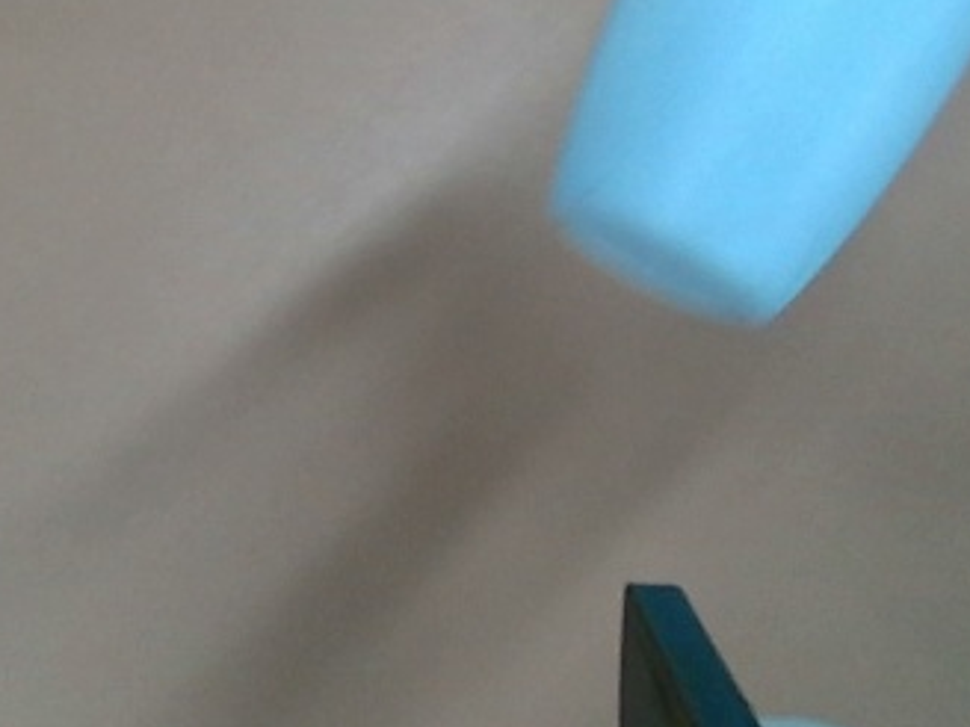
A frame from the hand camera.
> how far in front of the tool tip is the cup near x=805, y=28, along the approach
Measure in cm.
10.3
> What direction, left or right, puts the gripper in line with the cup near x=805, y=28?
right
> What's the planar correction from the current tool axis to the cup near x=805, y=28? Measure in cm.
right by 11.2 and up by 9.7
